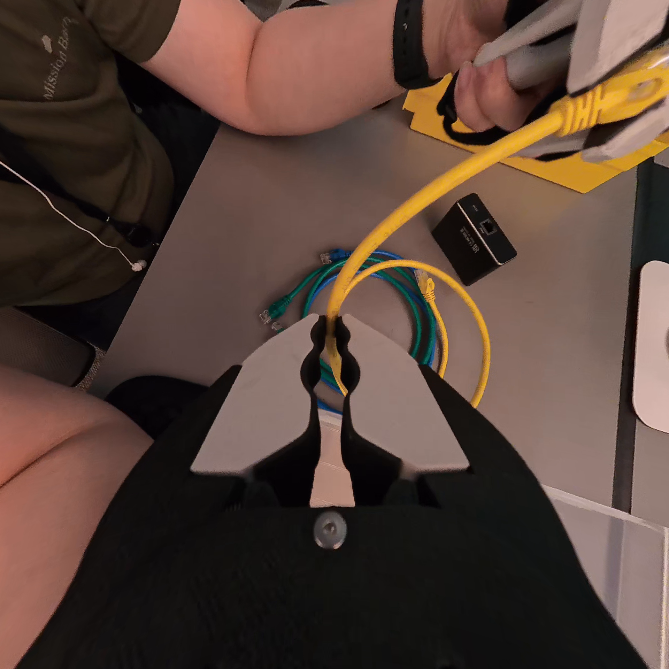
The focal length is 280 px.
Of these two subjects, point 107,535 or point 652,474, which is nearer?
point 107,535

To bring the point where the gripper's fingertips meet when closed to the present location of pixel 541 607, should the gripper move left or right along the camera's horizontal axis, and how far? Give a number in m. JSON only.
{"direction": "right", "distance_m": 0.032}

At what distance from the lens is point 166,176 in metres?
0.436

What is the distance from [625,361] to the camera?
0.355m

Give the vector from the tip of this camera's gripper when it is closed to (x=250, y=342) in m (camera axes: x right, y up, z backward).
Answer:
(-0.091, -0.015, -0.166)

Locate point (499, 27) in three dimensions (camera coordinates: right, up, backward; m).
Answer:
(0.094, 0.175, -0.160)

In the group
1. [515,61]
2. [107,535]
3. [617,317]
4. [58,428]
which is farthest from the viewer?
[617,317]

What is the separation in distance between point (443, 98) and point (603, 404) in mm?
382

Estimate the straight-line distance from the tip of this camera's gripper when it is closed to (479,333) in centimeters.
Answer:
26.4

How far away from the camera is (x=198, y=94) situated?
29.9 cm

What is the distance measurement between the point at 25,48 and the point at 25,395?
0.269 metres

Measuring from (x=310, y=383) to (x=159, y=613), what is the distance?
2.73 inches

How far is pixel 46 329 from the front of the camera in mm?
393

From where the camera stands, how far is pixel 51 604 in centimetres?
16.5

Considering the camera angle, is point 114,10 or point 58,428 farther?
point 114,10

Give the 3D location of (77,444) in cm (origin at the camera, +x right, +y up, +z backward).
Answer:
(-19.4, -8.3, -21.1)

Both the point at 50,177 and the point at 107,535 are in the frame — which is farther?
the point at 50,177

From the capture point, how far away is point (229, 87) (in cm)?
29.3

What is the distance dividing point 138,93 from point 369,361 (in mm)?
642

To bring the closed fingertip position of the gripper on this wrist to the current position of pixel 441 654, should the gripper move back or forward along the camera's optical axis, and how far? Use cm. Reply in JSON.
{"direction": "back", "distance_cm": 10.7}

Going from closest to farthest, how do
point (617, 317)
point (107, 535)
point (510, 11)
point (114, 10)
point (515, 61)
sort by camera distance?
point (107, 535) < point (510, 11) < point (515, 61) < point (114, 10) < point (617, 317)

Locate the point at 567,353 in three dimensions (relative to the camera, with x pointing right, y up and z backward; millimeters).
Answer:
(288, -24, -348)

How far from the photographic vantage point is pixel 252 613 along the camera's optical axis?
41 millimetres

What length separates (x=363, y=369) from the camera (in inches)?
3.70

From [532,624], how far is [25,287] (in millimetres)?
446

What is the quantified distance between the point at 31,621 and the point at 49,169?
0.362 m

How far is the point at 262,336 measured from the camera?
31.4 centimetres
